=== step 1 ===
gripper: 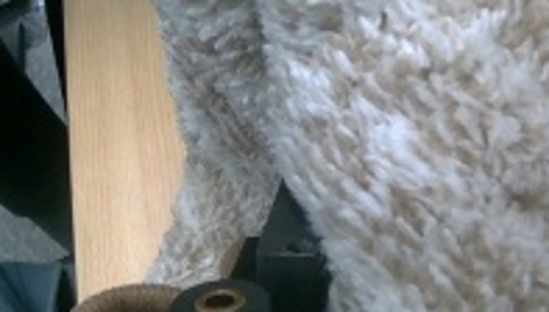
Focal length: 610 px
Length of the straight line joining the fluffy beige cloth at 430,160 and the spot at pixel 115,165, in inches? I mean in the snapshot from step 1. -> 6.7 inches
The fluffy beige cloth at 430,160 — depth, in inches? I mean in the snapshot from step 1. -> 2.7 inches
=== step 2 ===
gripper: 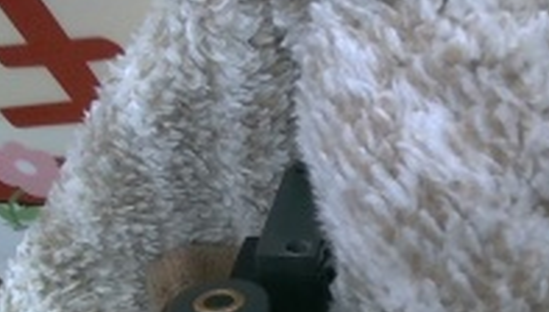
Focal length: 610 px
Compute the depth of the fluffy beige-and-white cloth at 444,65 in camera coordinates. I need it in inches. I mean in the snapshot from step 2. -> 2.8 inches
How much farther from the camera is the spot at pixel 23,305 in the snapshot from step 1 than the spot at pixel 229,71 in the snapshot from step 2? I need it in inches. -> 5.0 inches
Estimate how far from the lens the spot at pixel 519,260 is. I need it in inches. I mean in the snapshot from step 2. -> 2.6 inches
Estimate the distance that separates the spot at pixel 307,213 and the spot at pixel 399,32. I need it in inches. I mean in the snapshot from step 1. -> 1.0 inches
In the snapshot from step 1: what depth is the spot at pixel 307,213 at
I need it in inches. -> 3.1 inches
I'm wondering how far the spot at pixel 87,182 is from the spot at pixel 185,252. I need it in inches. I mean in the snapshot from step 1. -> 4.0 inches
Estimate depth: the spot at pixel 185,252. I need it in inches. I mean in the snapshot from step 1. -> 5.3 inches
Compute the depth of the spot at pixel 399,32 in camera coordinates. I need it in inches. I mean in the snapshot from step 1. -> 2.8 inches
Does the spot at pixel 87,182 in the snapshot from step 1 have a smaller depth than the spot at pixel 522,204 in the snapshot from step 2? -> No
